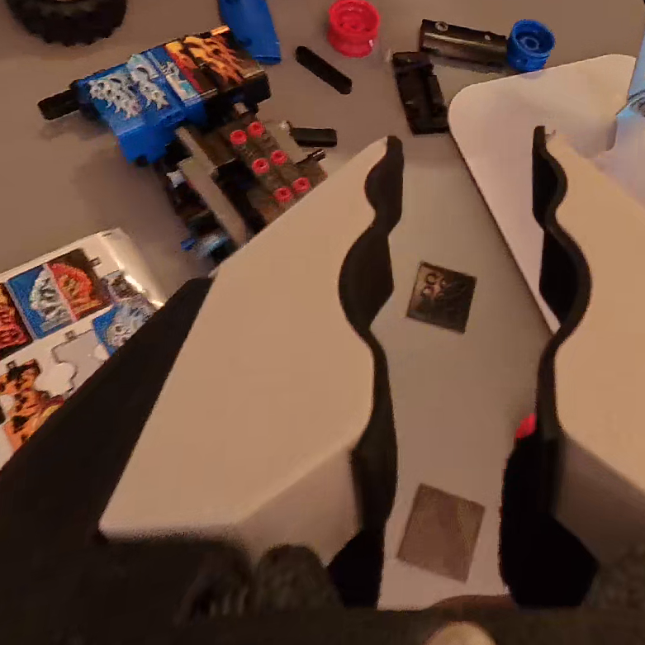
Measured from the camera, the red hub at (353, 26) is 38.1 cm away.
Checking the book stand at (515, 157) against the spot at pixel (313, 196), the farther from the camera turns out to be the book stand at (515, 157).
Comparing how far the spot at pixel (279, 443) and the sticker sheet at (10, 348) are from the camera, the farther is the sticker sheet at (10, 348).
